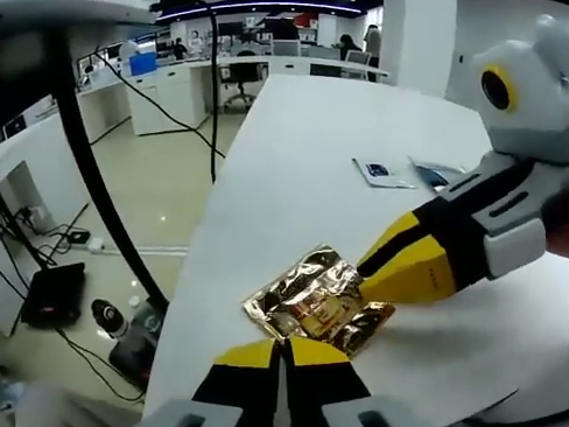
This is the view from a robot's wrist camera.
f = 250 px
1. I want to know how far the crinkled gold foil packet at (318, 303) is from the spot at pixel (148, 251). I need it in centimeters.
about 120.1 cm
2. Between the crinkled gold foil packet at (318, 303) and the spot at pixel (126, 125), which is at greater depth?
the spot at pixel (126, 125)
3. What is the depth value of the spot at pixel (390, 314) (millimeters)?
about 121 mm
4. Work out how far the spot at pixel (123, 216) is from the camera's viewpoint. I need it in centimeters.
about 129.7 cm
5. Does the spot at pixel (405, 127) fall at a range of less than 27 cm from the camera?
no
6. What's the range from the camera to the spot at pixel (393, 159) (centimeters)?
about 29.0 cm
